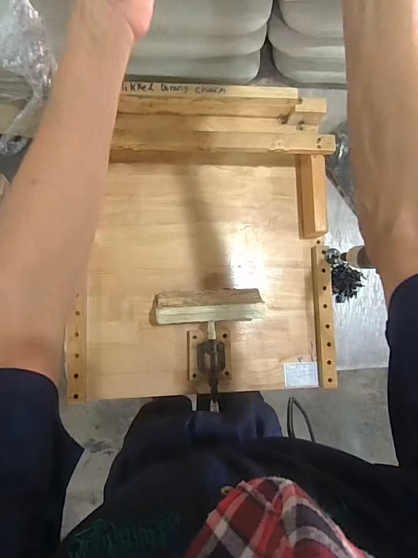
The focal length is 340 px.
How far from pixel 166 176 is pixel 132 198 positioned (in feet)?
0.28

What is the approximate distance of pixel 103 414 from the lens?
4.497 ft

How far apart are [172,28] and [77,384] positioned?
0.68m

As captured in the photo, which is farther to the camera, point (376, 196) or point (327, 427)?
point (327, 427)

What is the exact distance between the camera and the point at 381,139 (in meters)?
0.27

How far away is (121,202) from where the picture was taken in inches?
28.15

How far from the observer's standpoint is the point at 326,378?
708mm

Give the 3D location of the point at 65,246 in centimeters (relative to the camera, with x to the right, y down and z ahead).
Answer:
(-11.7, -2.6, 27.8)

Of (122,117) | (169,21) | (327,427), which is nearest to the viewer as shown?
(169,21)

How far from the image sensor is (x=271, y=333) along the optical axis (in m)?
0.73

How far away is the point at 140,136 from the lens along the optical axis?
664 mm

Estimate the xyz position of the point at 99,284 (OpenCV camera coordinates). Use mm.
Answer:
(-221, 11, 691)

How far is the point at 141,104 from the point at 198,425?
0.64 meters

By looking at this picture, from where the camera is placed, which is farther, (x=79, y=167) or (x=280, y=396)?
(x=280, y=396)

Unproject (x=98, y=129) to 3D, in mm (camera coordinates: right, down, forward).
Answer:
(-92, -124, 284)

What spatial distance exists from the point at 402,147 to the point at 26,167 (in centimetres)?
29.1

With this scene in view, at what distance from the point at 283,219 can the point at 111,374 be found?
487mm

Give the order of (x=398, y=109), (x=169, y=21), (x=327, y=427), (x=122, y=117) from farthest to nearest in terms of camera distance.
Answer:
(x=327, y=427)
(x=122, y=117)
(x=169, y=21)
(x=398, y=109)

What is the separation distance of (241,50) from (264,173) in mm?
248

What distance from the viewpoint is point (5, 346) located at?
0.796 ft

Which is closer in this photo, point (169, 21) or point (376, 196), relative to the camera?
point (376, 196)

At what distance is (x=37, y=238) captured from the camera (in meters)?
0.26

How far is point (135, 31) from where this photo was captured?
11.41 inches
